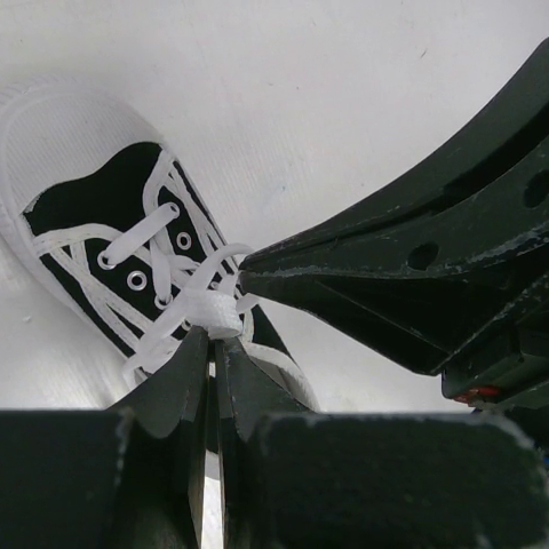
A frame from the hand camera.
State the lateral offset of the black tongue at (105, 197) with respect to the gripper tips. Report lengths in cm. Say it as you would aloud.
left five centimetres

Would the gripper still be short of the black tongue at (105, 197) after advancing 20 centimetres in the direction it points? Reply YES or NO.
NO

